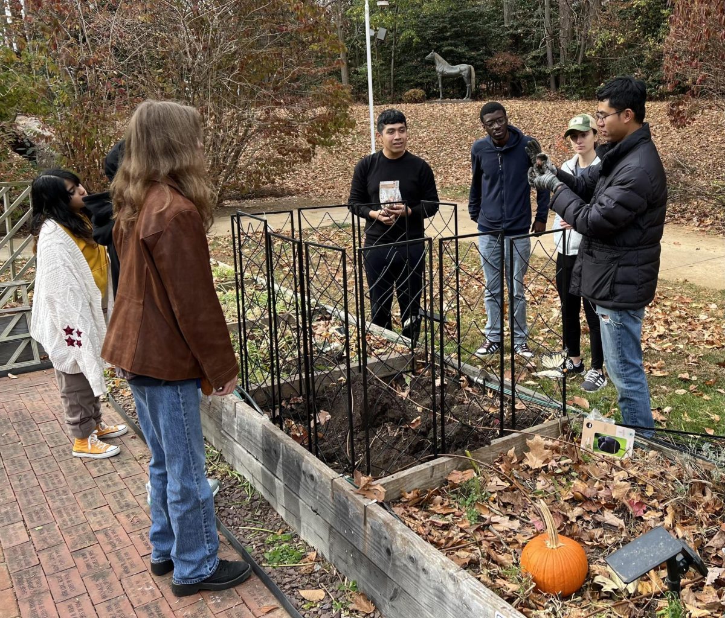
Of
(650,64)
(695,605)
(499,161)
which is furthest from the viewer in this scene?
(650,64)

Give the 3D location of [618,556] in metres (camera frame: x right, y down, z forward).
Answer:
(0.77, 0.74, 2.04)

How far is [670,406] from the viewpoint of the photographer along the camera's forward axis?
4.43 metres

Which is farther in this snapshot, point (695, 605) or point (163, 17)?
point (163, 17)

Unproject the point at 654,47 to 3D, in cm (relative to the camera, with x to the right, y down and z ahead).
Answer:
(870, -780, 2025)

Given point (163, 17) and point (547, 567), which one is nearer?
point (547, 567)

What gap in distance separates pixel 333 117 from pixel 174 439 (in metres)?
12.5

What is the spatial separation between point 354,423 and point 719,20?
824 cm

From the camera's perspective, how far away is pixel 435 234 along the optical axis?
10.4 meters

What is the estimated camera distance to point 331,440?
3793mm

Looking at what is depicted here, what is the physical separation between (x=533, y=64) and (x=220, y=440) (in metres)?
27.2

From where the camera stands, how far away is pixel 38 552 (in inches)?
132

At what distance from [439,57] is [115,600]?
84.1ft

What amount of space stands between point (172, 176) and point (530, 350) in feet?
12.3

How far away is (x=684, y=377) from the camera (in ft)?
16.2

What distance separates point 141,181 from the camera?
262 centimetres

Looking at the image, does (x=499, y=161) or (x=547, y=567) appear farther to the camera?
(x=499, y=161)

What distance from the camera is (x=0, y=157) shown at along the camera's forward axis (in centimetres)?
1157

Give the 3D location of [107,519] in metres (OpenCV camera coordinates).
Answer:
(-1.36, 1.12, 3.62)

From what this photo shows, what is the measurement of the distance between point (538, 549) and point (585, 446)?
1000mm

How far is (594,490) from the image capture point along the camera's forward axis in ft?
10.2

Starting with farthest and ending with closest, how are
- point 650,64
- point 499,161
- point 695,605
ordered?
point 650,64
point 499,161
point 695,605

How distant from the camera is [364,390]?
9.86 ft
